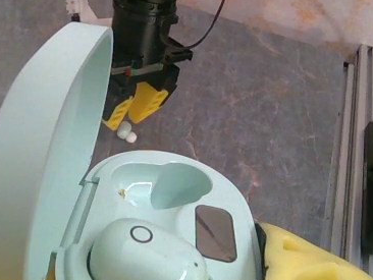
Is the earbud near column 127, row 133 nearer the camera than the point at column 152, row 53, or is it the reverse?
the point at column 152, row 53
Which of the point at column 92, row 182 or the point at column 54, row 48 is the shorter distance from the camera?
the point at column 54, row 48
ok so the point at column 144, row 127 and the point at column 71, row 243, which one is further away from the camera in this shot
the point at column 144, row 127
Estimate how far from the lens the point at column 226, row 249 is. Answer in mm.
around 81 mm
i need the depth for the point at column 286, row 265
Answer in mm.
around 75 mm
